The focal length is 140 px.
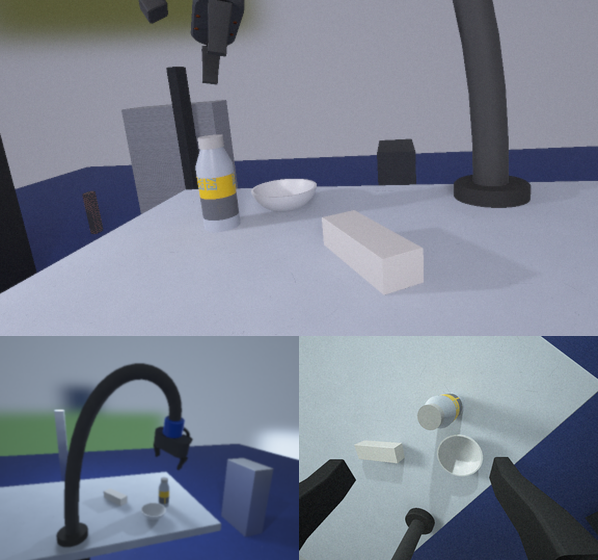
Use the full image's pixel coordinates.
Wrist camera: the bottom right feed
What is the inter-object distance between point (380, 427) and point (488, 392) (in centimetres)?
25.2

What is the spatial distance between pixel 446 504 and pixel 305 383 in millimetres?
459

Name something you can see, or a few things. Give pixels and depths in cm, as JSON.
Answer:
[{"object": "bowl", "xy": [460, 455], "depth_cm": 29.4}, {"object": "block", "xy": [380, 451], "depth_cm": 31.4}, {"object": "bottle", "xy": [440, 411], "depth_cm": 15.8}]

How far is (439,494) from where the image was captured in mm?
361

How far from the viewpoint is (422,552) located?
81.92 inches

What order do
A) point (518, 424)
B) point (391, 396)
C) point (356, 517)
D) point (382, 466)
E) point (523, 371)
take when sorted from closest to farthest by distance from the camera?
point (523, 371), point (518, 424), point (391, 396), point (382, 466), point (356, 517)

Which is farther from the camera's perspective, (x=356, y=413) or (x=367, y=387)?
(x=356, y=413)

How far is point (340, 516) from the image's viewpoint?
1.809ft

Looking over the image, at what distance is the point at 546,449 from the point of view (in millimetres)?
1037

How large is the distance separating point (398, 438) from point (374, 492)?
0.224 m

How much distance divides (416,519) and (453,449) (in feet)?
0.823

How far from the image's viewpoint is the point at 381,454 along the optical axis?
315 millimetres

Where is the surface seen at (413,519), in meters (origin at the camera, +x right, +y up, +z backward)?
(-0.102, -0.209, -0.400)

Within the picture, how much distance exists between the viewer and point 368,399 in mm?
302

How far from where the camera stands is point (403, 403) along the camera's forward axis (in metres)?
0.284

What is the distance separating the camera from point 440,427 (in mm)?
191

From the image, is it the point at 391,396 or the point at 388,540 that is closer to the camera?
the point at 391,396

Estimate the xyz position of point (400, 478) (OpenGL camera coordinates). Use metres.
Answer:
(-0.131, -0.084, -0.375)
